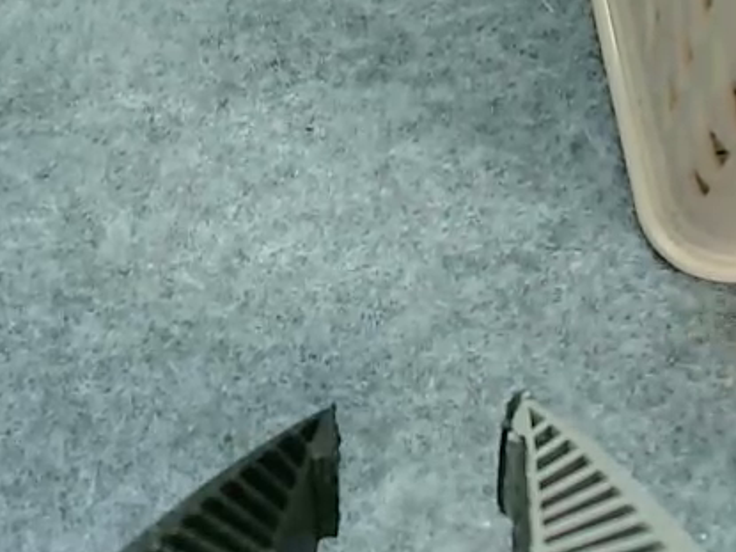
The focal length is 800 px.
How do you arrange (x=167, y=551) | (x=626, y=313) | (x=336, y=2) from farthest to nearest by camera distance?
(x=336, y=2), (x=626, y=313), (x=167, y=551)

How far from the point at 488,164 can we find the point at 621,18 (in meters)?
0.039

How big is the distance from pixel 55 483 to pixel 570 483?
12.6cm

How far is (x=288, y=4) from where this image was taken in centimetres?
19.5

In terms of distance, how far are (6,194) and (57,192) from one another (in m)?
0.014

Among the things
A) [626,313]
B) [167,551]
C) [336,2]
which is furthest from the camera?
[336,2]

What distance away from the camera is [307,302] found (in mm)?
178

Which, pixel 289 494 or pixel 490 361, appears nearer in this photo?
pixel 289 494

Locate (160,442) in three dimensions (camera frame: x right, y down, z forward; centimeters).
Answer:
(-4.6, 3.7, 17.7)

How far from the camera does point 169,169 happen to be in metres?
0.192

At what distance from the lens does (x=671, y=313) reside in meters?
0.162

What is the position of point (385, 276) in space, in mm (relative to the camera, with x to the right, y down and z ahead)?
(4, 0, 175)

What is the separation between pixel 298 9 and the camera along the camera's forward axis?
0.194m

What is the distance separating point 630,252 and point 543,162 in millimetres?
27

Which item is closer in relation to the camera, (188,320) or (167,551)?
(167,551)

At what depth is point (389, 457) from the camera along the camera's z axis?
6.53 inches

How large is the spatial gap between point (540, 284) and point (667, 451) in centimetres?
4.2

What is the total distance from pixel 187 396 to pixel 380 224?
0.189 ft

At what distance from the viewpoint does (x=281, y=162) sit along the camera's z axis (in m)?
0.186

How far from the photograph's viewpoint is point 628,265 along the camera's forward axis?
0.543ft

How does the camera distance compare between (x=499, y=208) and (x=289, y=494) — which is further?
(x=499, y=208)

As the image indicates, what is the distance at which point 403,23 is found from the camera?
0.188m

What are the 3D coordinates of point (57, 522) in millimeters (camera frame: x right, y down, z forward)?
(-69, 55, 178)
